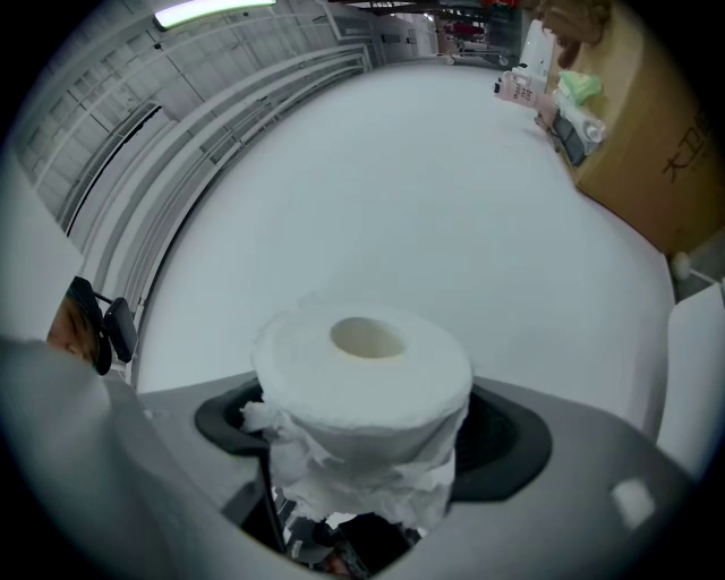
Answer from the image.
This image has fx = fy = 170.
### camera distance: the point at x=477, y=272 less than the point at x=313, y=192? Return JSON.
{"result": true}

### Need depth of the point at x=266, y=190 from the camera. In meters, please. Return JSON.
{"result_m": 0.633}

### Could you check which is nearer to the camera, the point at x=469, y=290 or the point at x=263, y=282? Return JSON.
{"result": "point at x=469, y=290"}

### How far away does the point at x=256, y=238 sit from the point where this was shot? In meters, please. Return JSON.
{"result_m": 0.519}

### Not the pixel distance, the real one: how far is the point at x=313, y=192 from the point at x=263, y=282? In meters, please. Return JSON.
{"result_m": 0.338}

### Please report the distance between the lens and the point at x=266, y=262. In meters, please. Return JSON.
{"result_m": 0.459}

